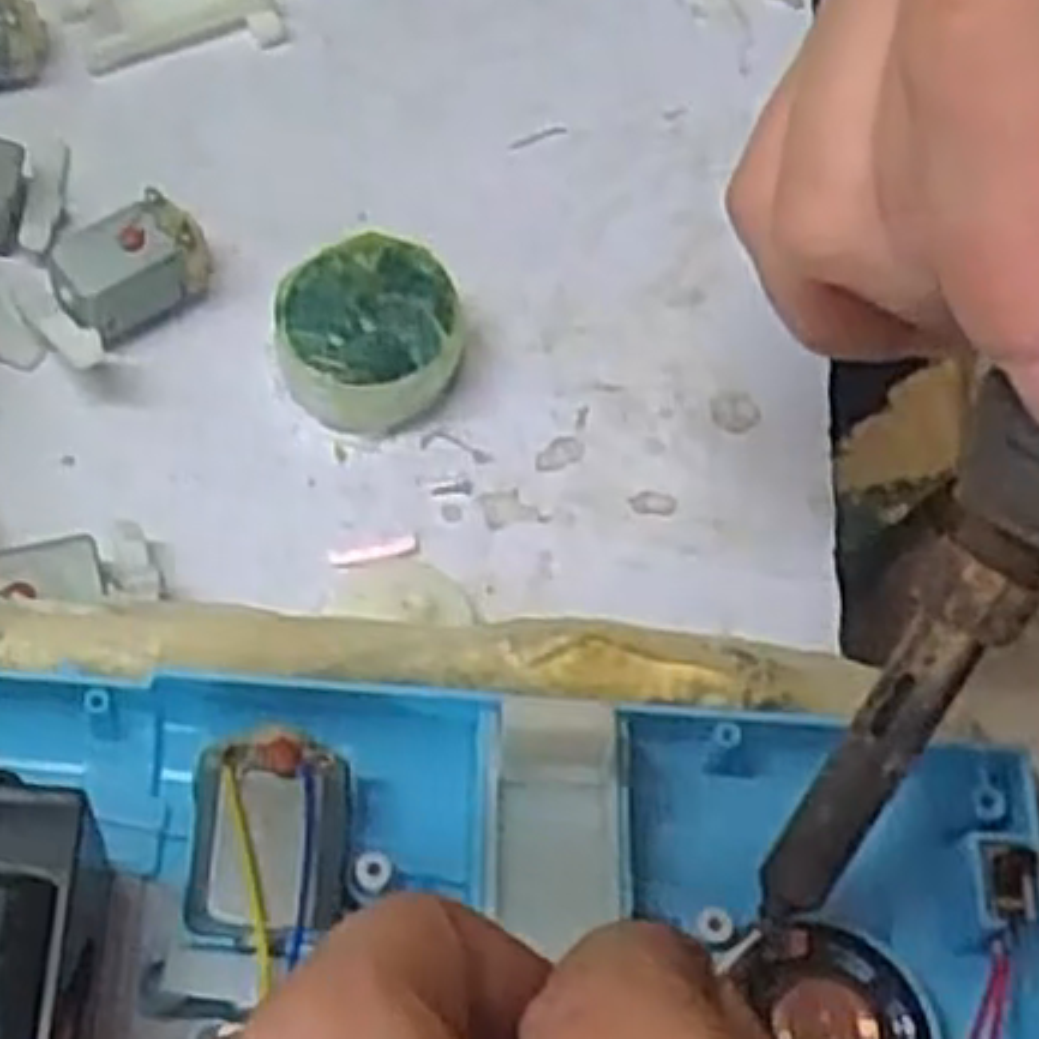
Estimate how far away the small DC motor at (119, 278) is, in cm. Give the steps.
Endpoints: (59, 304), (201, 229)
True span ~ 2.9 cm
Apparent span = sqrt((201 - 59)**2 + (304 - 229)**2) = 161 px
Focal length ~ 1610 px
Depth = focal length * true span / apparent span = 1610 * 2.9 / 161 = 29.0 cm
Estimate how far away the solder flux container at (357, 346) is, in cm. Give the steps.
Endpoints: (368, 231), (368, 437)
True span ~ 3.7 cm
Apparent span = 437 - 231 = 206 px
Depth = focal length * true span / apparent span = 1610 * 3.7 / 206 = 28.9 cm
